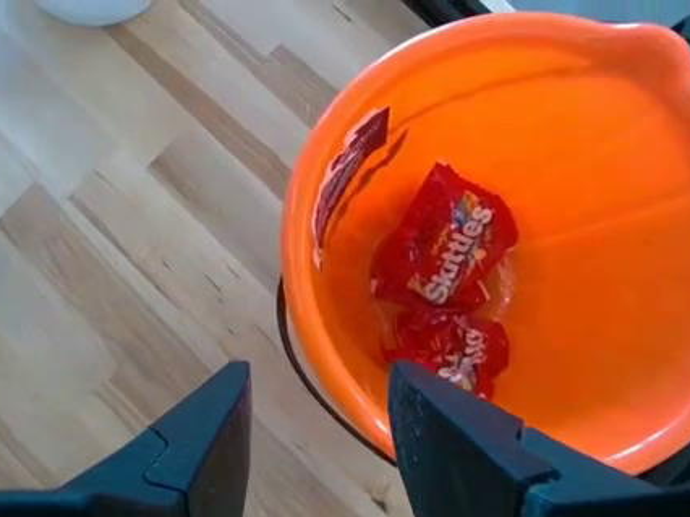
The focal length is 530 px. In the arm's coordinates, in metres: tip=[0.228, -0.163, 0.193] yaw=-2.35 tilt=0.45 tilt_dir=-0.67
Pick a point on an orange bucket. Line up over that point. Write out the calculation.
Orange bucket: at (656, 243)
Spot straight below the gripper: (320, 363)
Error right in the picture ~ 0.139 m
Error up in the picture ~ 0.047 m
Picture right, in the arm's axes = (cos(yaw), sin(yaw)) = (cos(-2.35), sin(-2.35)) = (-0.703, -0.711)
Picture up, in the arm's axes = (-sin(yaw), cos(yaw)) = (0.711, -0.703)
Move = error right * picture right + error up * picture up = 0.139 * (-0.703, -0.711) + 0.047 * (0.711, -0.703) = (-0.064, -0.132) m
New position = tip + move = (0.228, -0.163) + (-0.064, -0.132) = (0.164, -0.295) m
Distance to move = sqrt((-0.064)**2 + (-0.132)**2) = 0.147 m
Lined up before the move (within 0.02 m)? 0.147 >= 0.02, so no
